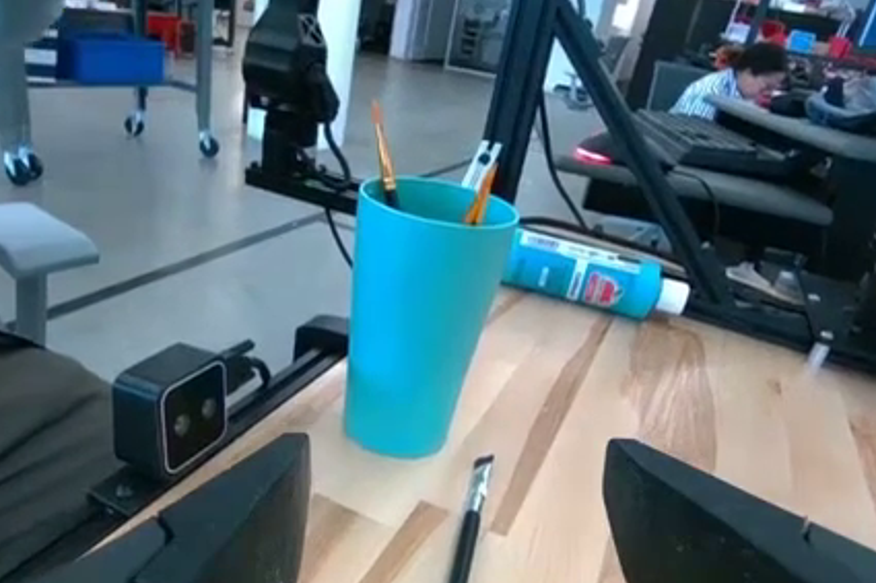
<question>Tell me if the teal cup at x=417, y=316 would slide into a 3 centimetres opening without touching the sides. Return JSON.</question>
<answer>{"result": false}</answer>
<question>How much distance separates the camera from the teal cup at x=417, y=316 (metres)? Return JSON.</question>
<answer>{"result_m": 0.308}</answer>
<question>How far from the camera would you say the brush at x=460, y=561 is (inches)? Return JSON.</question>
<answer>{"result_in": 11.2}</answer>
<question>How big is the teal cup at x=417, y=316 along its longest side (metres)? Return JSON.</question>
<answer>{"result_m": 0.145}</answer>
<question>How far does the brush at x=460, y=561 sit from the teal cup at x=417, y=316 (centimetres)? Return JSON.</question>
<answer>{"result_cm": 10.9}</answer>
